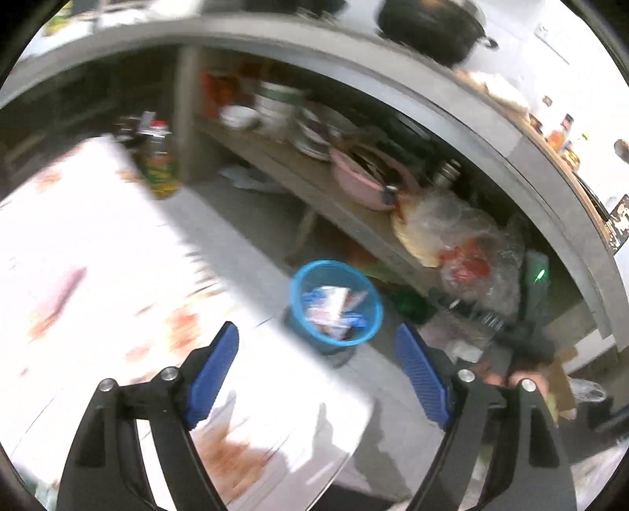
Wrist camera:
Question: 1000 mm — is the low shelf @ (315, 189) closer than that to the camera?
A: Yes
B: No
Answer: A

Question: Could you tell me how far apart the spot at (284, 287) and the low shelf @ (315, 189) really are?
A: 231 mm
B: 373 mm
Answer: B

Question: nearer the camera? the spot at (131, 128) or the spot at (326, 471)
A: the spot at (326, 471)
B: the spot at (131, 128)
Answer: A

Question: Verify: the spot at (284, 287) has smaller depth from the camera than the spot at (241, 344).
A: No
B: Yes
Answer: A

